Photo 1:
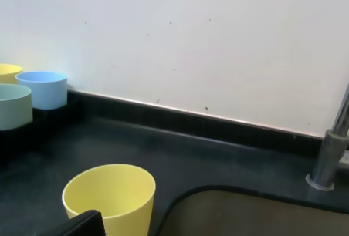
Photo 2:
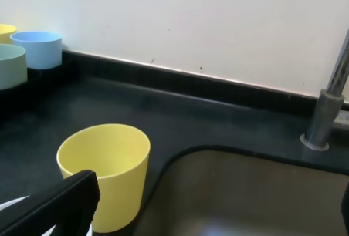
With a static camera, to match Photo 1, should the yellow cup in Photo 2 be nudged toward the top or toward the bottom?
toward the bottom
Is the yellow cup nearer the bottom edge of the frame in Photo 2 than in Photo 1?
no
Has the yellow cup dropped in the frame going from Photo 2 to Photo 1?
yes
